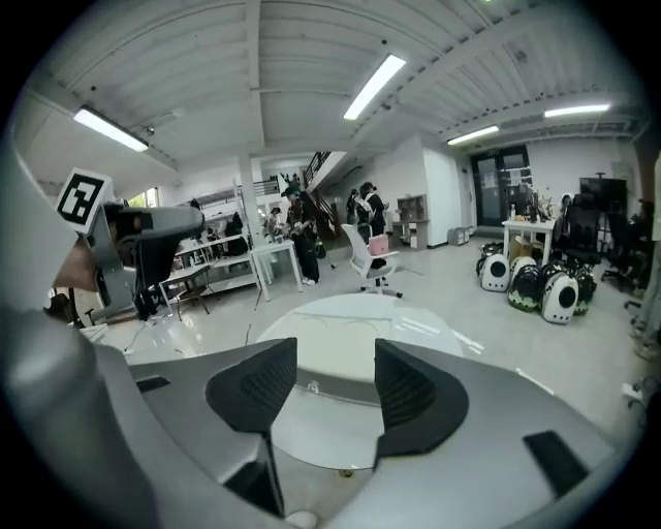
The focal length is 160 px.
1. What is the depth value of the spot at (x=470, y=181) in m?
~3.66 m
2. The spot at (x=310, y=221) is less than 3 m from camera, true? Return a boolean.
true
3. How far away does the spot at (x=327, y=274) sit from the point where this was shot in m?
~2.99 m
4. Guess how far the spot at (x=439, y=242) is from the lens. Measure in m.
~3.50 m
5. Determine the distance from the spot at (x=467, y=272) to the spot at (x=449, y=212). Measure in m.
~2.36 m
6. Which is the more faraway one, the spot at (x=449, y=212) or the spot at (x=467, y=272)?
the spot at (x=449, y=212)
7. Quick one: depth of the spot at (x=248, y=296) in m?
~2.55 m
